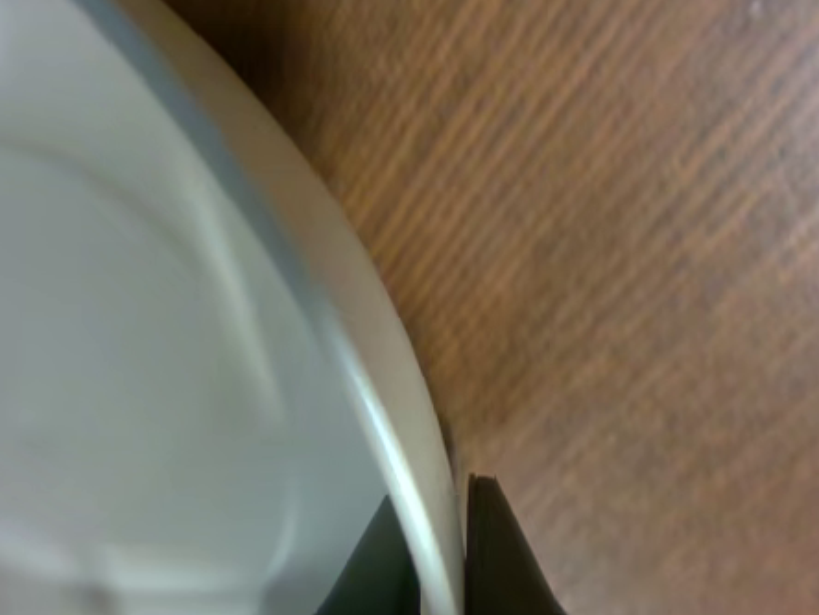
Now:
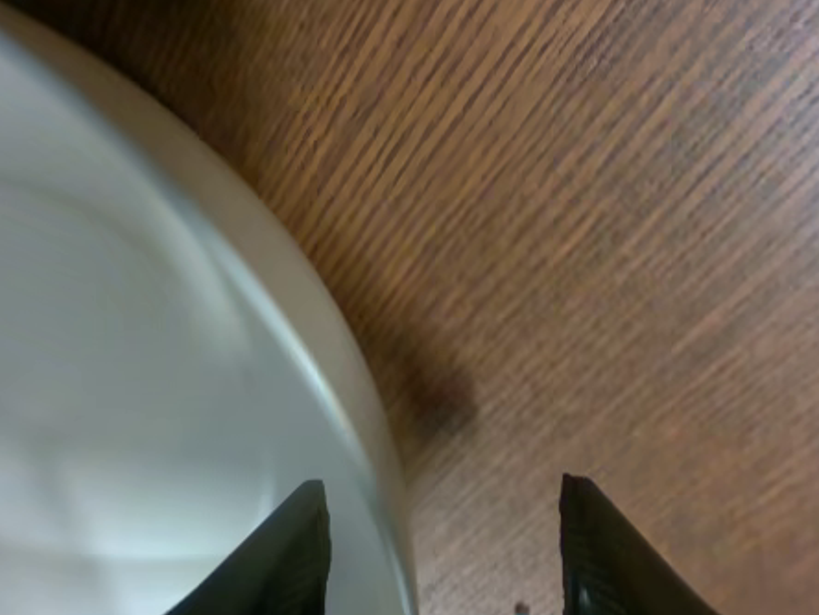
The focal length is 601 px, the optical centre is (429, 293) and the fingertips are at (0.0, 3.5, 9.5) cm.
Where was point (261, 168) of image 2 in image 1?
[336, 159]
